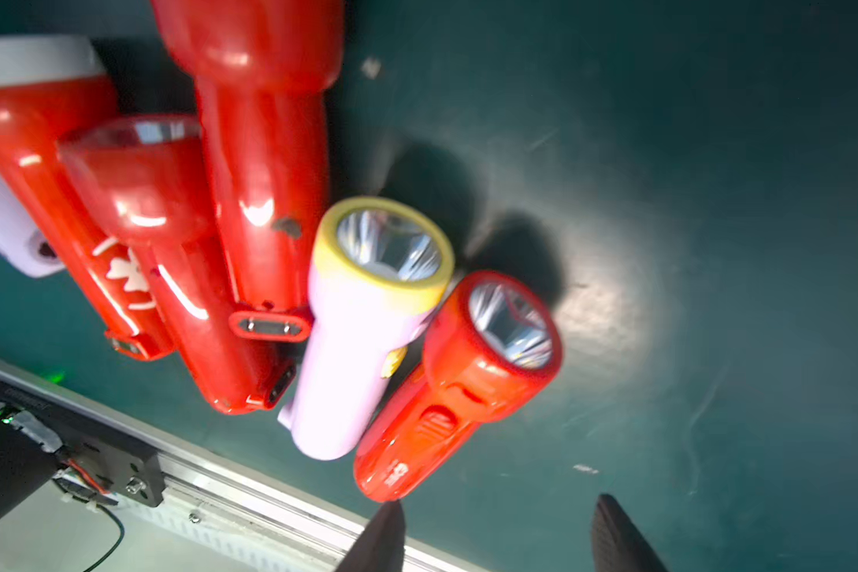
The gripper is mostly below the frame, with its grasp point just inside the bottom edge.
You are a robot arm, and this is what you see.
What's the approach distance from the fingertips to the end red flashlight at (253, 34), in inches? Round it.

2

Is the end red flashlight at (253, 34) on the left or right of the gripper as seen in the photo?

left

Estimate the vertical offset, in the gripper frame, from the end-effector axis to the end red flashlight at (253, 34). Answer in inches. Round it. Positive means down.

-4

